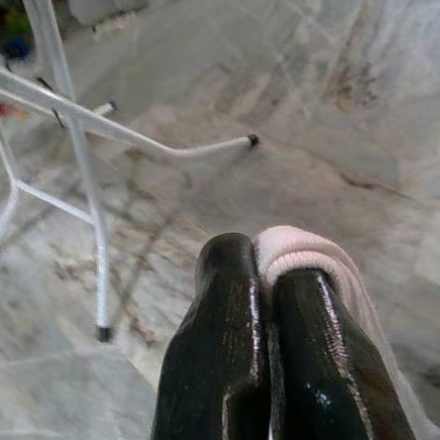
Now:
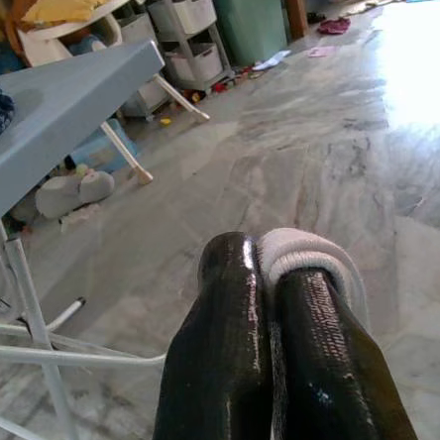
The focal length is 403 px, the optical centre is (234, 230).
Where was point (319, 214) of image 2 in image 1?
[376, 37]
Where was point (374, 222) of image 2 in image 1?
[437, 48]
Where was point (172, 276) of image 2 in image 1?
[206, 89]
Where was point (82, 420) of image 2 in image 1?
[108, 207]
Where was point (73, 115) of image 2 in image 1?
out of view
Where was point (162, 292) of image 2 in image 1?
[193, 103]
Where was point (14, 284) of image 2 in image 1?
[37, 27]
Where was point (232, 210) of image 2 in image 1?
[279, 27]
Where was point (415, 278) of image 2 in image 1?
out of view
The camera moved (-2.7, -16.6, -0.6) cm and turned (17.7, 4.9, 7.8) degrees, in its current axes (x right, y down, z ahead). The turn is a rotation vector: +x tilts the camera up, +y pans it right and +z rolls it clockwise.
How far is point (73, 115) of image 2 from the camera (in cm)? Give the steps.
In image 1: out of view, so can't triangulate
Depth: about 49.1 cm
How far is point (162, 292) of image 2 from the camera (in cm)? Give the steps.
In image 1: (193, 103)
Lens distortion: small
Without the rotation = (193, 103) rotated by (-17.7, -4.9, -7.8) degrees = (152, 239)
Parallax in y = 239 - 292 = -53 px
Pixels from centre = 239 - 230 = 9 px
Depth = (focal length * move down - pixels from centre * move ahead) / parallax = (403 * (-16.6) - 9 * (-0.6)) / (-53) = (-6689.8 - (-5.4)) / (-53) = -6684.4 / (-53) = 126.1 cm
